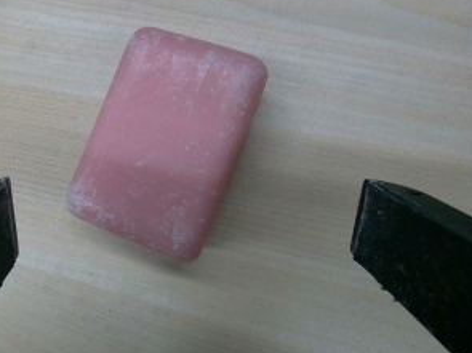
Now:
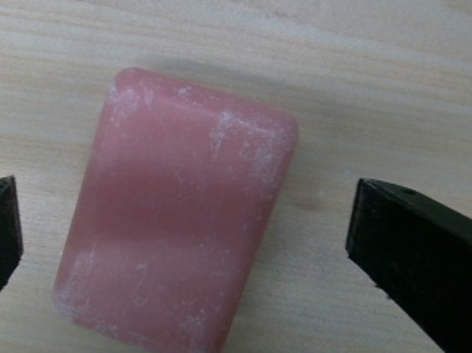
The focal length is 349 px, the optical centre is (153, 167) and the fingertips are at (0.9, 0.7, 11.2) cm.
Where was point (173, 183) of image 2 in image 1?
[168, 100]
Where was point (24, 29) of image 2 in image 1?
[74, 16]
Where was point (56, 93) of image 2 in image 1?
[90, 61]
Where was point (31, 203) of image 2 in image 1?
[59, 144]
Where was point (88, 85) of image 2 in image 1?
[116, 56]
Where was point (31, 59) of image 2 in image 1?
[75, 37]
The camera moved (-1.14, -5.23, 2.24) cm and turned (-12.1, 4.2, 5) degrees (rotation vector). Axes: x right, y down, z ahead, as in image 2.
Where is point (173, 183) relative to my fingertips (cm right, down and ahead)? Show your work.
In image 1: (168, 100)
Lens distortion: small
Without the rotation = (168, 100) rotated by (12.1, -4.2, -5) degrees = (133, 19)
Parallax in y = 19 - 183 = -164 px
Pixels from centre = 19 - 167 = -148 px
Depth = (focal length * move down - pixels from centre * move ahead) / parallax = (349 * (-5.23) - (-148) * 2.24) / (-164) = (-1825.27 - (-331.52)) / (-164) = -1493.75 / (-164) = 9.1 cm
Right of the camera = (x - centre x) * depth / focal length = (173 - 153) * 9.1 / 349 = 0.5 cm
Down from the camera = (y - centre y) * depth / focal length = (183 - 167) * 9.1 / 349 = 0.4 cm
From the fingertips = (right, down, depth) - fingertips = (0.5, 0.4, 9.1) - (0.9, 0.7, 11.2) = (-0.4, -0.3, -2.1) cm
Between the fingers? yes
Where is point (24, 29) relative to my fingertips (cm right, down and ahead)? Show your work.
In image 1: (74, 16)
Lens distortion: small
Without the rotation = (74, 16) rotated by (12.1, -4.2, -5) degrees = (16, -76)
Parallax in y = -76 - 29 = -105 px
Pixels from centre = -76 - 167 = -243 px
Depth = (focal length * move down - pixels from centre * move ahead) / parallax = (349 * (-5.23) - (-243) * 2.24) / (-105) = (-1825.27 - (-544.32)) / (-105) = -1280.95 / (-105) = 12.2 cm
Right of the camera = (x - centre x) * depth / focal length = (24 - 153) * 12.2 / 349 = -4.5 cm
Down from the camera = (y - centre y) * depth / focal length = (29 - 167) * 12.2 / 349 = -4.8 cm
From the fingertips = (right, down, depth) - fingertips = (-4.5, -4.8, 12.2) - (0.9, 0.7, 11.2) = (-5.4, -5.5, 1.0) cm
Between the fingers? no
